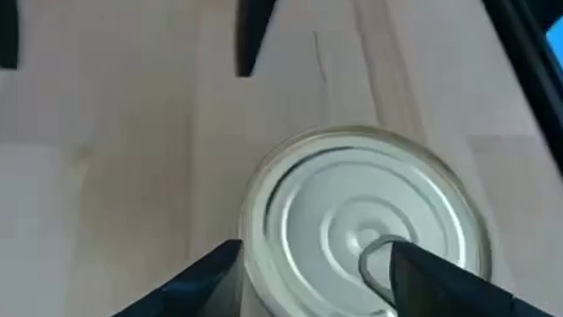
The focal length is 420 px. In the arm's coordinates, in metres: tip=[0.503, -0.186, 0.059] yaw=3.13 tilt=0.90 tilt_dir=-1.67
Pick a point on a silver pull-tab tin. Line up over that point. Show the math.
Silver pull-tab tin: at (362, 253)
Going straight down, the gripper lands at: (295, 286)
Gap right in the picture ≈ 0.023 m
Gap up in the picture ≈ 0.012 m
Picture right, in the arm's axes = (cos(yaw), sin(yaw)) = (cos(3.13), sin(3.13)) = (-1.000, 0.012)
Picture up, in the arm's axes = (-sin(yaw), cos(yaw)) = (-0.012, -1.000)
Move = gap right * picture right + gap up * picture up = 0.023 * (-1.000, 0.012) + 0.012 * (-0.012, -1.000) = (-0.023, -0.012) m
Goal = tip + move = (0.503, -0.186) + (-0.023, -0.012) = (0.480, -0.198) m
Distance to move = sqrt((-0.023)^2 + (-0.012)^2) = 0.026 m
Already lined up (within 0.02 m)? 0.026 >= 0.02, so no
